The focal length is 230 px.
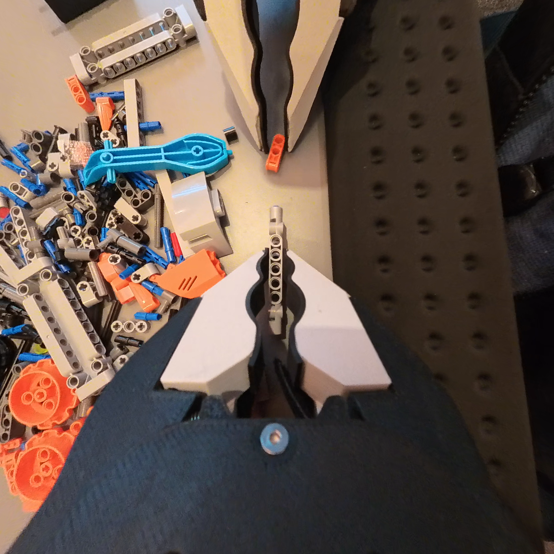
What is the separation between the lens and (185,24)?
16.1cm

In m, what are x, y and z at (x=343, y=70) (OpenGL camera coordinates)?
(0.042, 0.129, -0.145)

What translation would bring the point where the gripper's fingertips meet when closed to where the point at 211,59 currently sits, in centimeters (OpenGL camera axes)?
(-4.8, 14.2, -1.7)

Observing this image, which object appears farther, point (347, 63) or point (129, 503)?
point (347, 63)

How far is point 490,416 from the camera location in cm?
12.2

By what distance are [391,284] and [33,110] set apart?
27.4 centimetres

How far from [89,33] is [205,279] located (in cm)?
20.9

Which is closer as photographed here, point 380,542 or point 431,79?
point 380,542

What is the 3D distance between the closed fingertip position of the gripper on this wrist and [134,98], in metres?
0.145

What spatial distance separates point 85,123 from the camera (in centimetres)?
16.0

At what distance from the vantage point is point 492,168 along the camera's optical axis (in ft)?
0.442

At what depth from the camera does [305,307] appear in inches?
3.53

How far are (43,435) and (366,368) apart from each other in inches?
7.53

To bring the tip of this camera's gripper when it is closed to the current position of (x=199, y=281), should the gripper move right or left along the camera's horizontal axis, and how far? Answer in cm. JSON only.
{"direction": "left", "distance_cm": 4.7}

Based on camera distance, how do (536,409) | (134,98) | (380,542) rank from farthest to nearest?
(134,98) → (536,409) → (380,542)

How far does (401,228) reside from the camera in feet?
0.437

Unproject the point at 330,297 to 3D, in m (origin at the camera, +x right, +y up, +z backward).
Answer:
(0.022, -0.008, -0.095)

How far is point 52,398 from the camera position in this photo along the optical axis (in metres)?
0.140

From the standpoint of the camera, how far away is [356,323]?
8.3cm

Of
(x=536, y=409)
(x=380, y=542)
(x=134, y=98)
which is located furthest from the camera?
(x=134, y=98)

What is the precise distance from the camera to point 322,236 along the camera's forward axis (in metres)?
0.155

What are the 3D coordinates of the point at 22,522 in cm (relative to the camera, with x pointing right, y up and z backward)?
(-15.6, -15.1, -14.3)

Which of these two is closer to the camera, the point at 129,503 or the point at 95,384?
the point at 129,503

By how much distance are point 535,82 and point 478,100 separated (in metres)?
0.024

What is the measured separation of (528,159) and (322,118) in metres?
0.128

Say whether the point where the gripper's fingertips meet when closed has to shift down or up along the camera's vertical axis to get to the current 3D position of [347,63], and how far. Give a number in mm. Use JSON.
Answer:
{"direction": "up", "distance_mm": 117}

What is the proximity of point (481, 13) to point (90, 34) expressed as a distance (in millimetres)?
341
